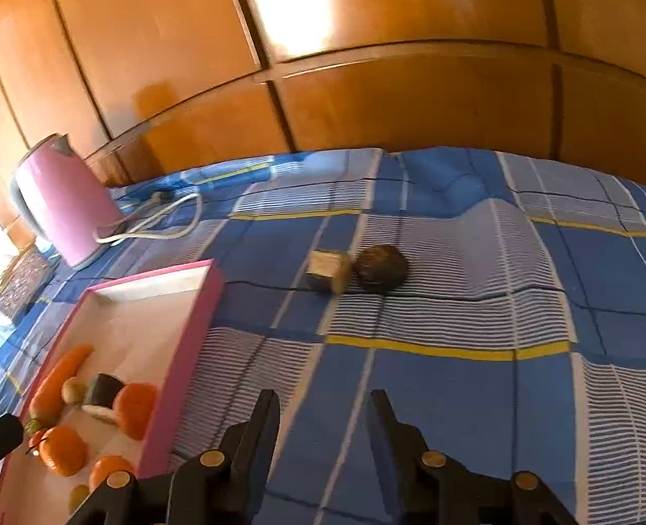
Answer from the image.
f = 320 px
**Question:** Please report the distance between the lens and the spot at pixel (147, 313). Roughly is fine. Tell me briefly.
**Answer:** Depth: 28 centimeters.

**Question:** Where along the depth axis is the spot at pixel (317, 346), counting from the camera? Roughly is fine. Answer in a sentence.
**Answer:** I'd say 21 centimeters.

**Question:** Is the spot at pixel (379, 45) further away from the camera than the spot at pixel (383, 355)? (Y/N)
**Answer:** Y

**Question:** Tell me how far into the scene the spot at pixel (530, 207) sits, measured from the camera. Roughly is fine. Tell me briefly.
**Answer:** Approximately 27 centimeters.

